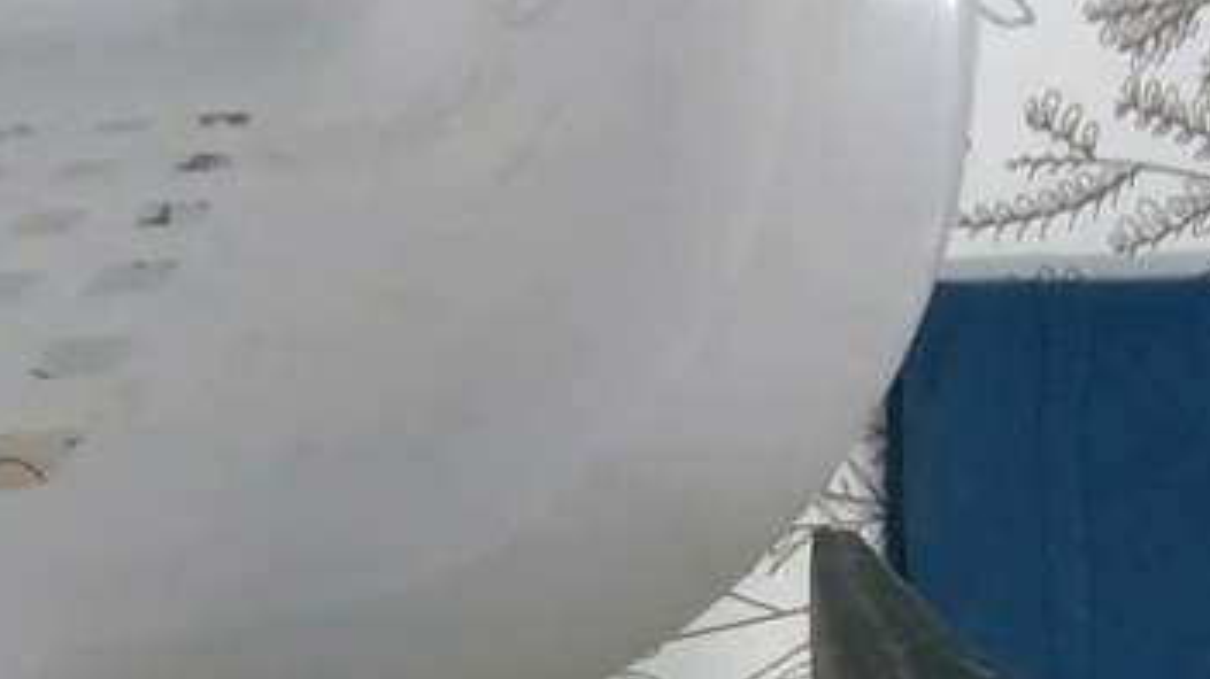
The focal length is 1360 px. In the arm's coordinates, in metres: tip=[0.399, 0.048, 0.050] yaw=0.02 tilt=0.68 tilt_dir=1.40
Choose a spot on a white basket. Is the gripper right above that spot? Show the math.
White basket: pixel (305, 49)
Where the gripper would land: (669, 485)
Error right in the image ≈ -0.042 m
Error up in the image ≈ 0.055 m
Image right, in the arm's axes = (cos(yaw), sin(yaw)) = (cos(0.02), sin(0.02)) = (1.000, 0.020)
Image up, in the arm's axes = (-sin(yaw), cos(yaw)) = (-0.020, 1.000)
Move = error right × image right + error up × image up = -0.042 × (1.000, 0.020) + 0.055 × (-0.020, 1.000) = (-0.043, 0.054) m
Target = tip + move = (0.399, 0.048) + (-0.043, 0.054) = (0.356, 0.102) m
Distance to move = √((-0.043)² + 0.054²) = 0.069 m
Lined up (within 0.02 m)? 0.069 ≥ 0.02, so no
